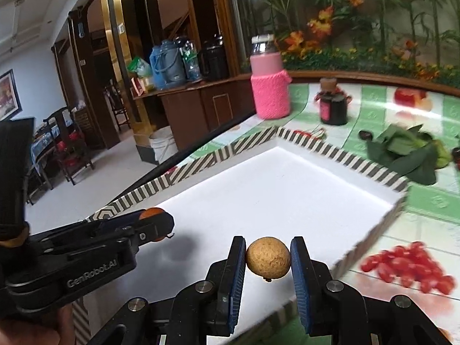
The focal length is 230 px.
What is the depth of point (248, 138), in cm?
32.4
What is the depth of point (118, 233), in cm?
12.2
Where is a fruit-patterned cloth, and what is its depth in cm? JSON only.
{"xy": [444, 212], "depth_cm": 19.6}
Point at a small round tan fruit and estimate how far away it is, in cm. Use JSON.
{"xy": [268, 257], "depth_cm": 11.2}
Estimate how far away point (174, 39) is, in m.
1.436
